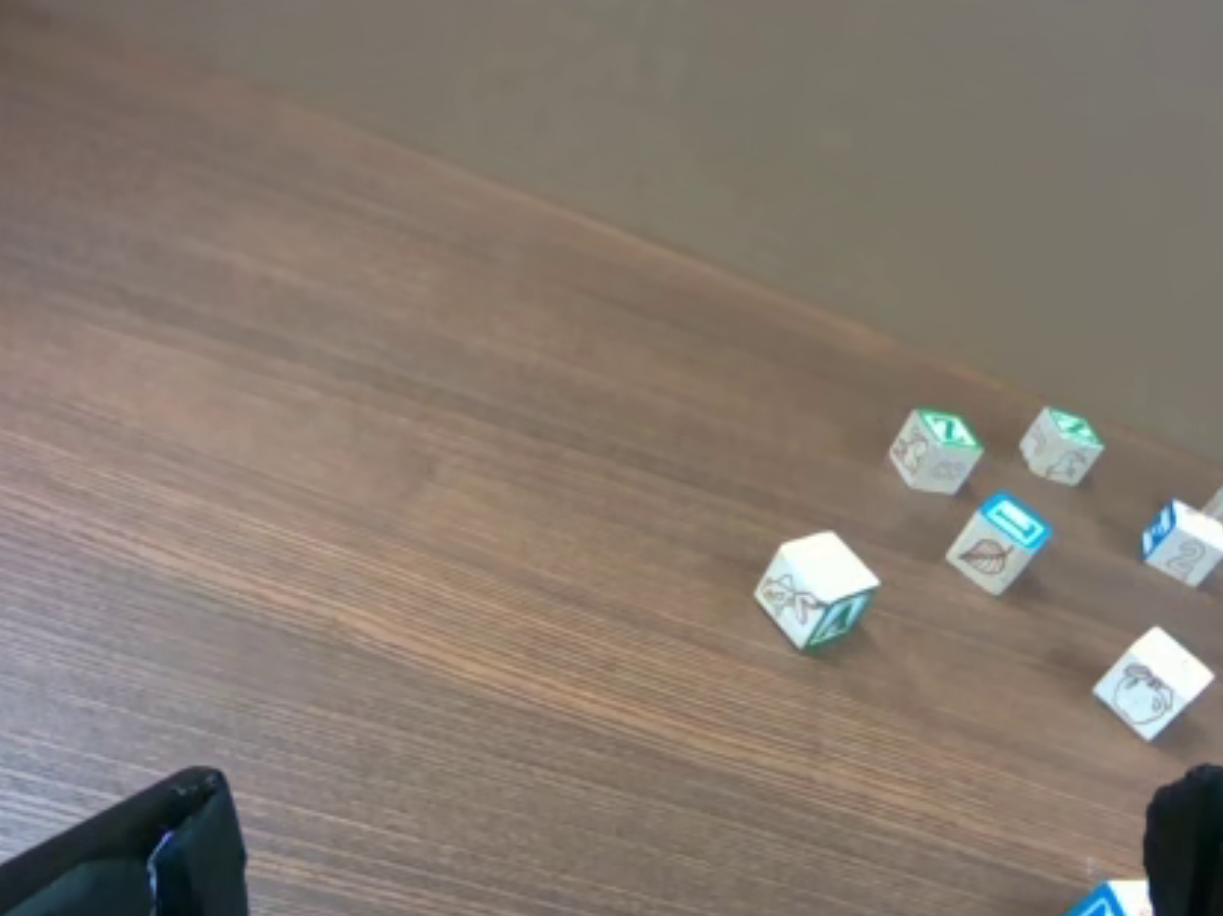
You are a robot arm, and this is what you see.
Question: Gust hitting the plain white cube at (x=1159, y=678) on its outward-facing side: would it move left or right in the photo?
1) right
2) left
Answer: 2)

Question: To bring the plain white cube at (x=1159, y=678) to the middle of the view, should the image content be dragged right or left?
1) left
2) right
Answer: 1)

